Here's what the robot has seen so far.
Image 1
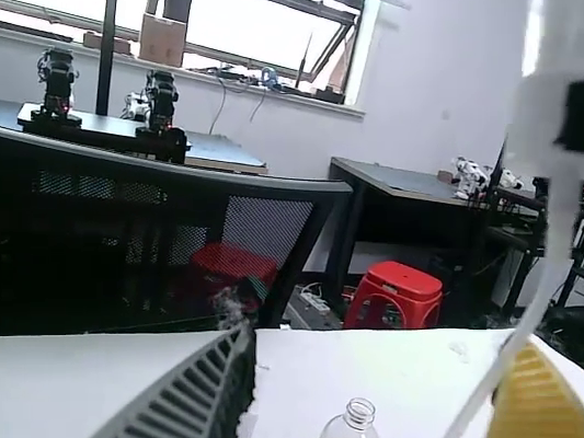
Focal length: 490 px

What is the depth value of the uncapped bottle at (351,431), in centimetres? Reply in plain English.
31.7 centimetres from the camera.
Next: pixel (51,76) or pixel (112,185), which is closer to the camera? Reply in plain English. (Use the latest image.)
Pixel (112,185), I think.
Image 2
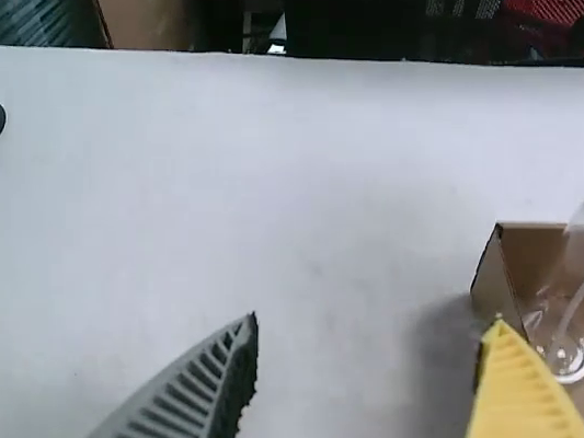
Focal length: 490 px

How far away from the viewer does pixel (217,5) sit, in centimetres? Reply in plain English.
Somewhere near 164.4 centimetres.
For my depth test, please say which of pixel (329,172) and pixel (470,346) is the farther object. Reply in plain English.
Pixel (329,172).
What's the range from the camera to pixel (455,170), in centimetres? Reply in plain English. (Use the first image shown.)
Maybe 253.5 centimetres.
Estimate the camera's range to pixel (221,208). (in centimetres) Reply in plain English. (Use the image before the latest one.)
It's roughly 62.5 centimetres from the lens.
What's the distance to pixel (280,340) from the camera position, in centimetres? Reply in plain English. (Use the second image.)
Its depth is about 24.7 centimetres.
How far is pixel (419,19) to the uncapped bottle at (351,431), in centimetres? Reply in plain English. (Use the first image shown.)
227.3 centimetres
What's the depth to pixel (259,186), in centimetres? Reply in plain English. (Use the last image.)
33.3 centimetres, roughly.
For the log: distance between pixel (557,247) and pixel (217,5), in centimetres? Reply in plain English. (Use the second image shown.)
The distance is about 161.7 centimetres.
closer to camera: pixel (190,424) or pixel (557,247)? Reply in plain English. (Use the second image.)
It looks like pixel (190,424) is nearer.
